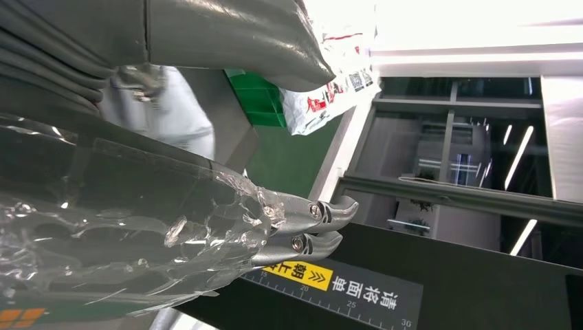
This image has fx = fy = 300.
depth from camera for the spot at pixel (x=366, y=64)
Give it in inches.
25.6
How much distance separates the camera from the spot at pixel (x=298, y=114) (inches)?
16.7
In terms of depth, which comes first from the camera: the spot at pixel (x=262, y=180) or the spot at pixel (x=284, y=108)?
spot at pixel (x=284, y=108)
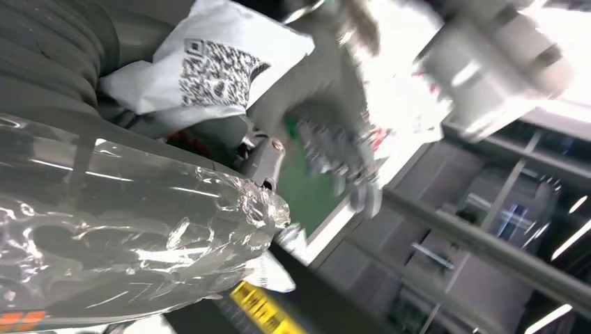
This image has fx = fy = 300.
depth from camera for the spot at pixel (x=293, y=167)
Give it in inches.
22.2
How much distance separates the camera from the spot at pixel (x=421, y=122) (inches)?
22.4
